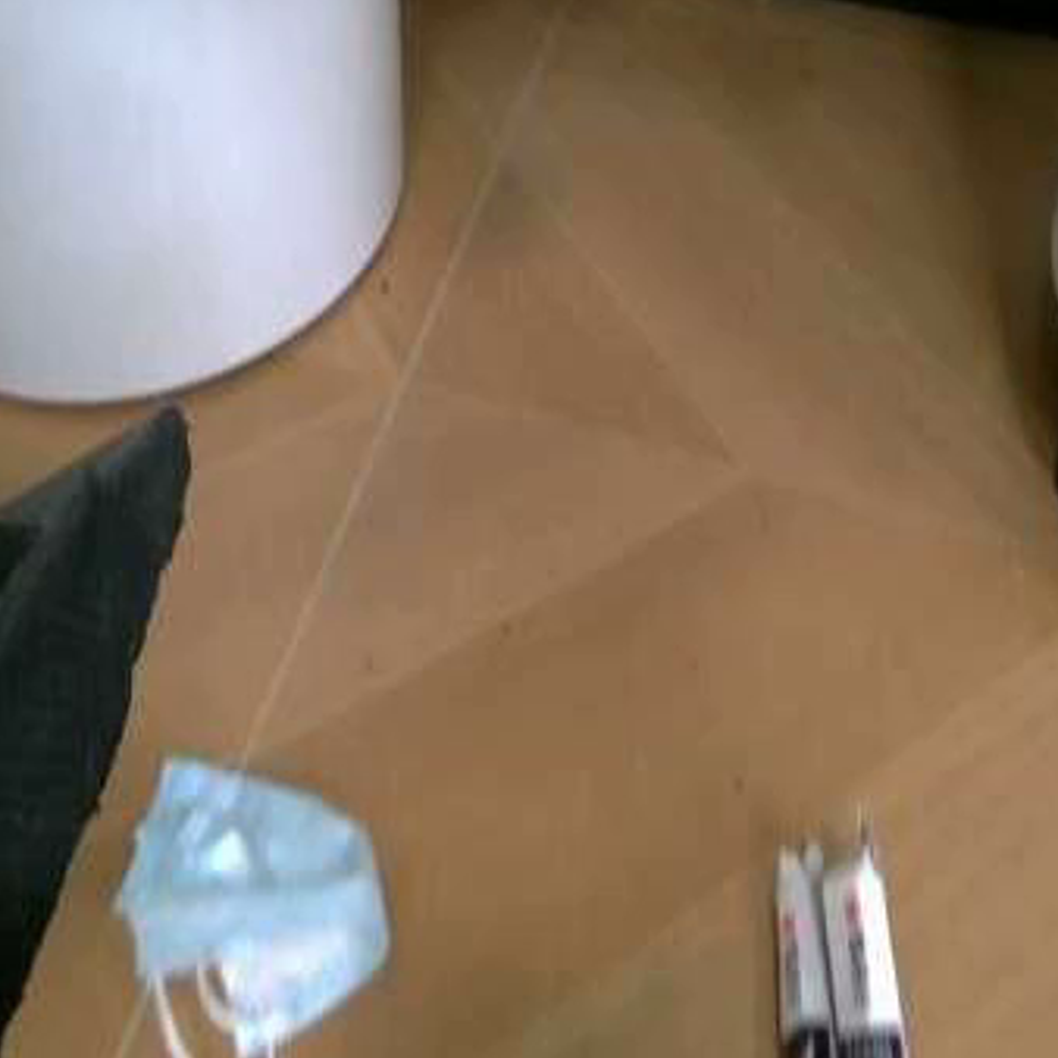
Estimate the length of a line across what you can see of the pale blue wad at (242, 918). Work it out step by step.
Actual size: about 10.7 cm
Endpoints: (133, 946), (382, 884)
Size in pixels = sqrt((382 - 133)^2 + (946 - 884)^2) = 257 px
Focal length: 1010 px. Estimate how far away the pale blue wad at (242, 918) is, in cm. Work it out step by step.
Distance = focal length * actual size / size in pixels = 1010 * 10.7 / 257 = 42.1 cm
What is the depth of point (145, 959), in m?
0.406
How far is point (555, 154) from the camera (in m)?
0.724
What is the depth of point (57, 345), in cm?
55.5
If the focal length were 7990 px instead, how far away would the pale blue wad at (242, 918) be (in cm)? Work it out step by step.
Distance = focal length * actual size / size in pixels = 7990 * 10.7 / 257 = 332.7 cm
